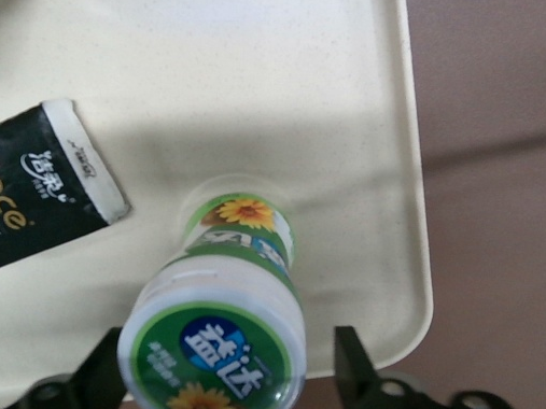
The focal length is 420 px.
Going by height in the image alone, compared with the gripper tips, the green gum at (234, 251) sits higher.
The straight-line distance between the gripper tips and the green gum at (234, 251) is 4.5cm.
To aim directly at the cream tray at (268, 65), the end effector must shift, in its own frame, up.
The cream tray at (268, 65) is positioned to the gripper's right.
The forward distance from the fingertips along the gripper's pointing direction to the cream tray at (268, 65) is 2.5cm.
